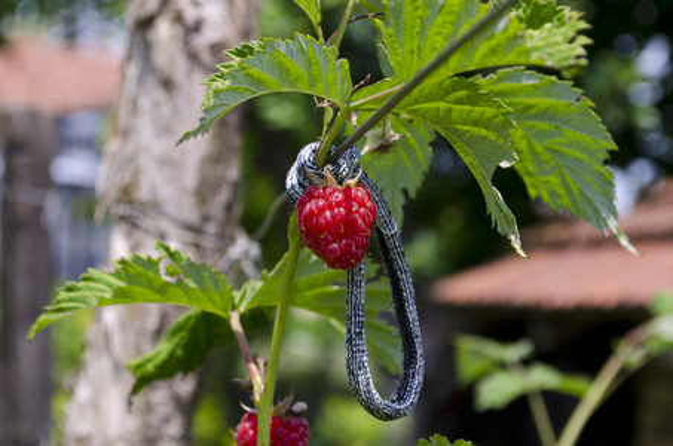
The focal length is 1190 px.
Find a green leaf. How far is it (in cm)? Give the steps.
Position in the image: (143, 287)
Opposite edges: (46, 306), (225, 278)
Size in pixels = sqrt((225 - 46)^2 + (306 - 278)^2) = 181 px
Physical size ≈ 5.0 cm
Depth = focal length * physical size / size in pixels = 1190 * 5.0 / 181 = 32.9 cm
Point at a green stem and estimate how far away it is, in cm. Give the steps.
Position in the image: (247, 356)
Opposite edges: (232, 311), (259, 402)
Size in pixels = sqrt((259 - 232)^2 + (402 - 311)^2) = 95 px
Physical size ≈ 2.3 cm
Depth = focal length * physical size / size in pixels = 1190 * 2.3 / 95 = 28.8 cm
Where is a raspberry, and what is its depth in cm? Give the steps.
Position in the image: (336, 223)
Opposite edges: (329, 182), (346, 268)
Size in pixels = sqrt((346 - 329)^2 + (268 - 182)^2) = 88 px
Physical size ≈ 2.0 cm
Depth = focal length * physical size / size in pixels = 1190 * 2.0 / 88 = 27.0 cm
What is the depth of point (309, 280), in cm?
33.3
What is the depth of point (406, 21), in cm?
26.6
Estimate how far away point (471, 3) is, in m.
0.258
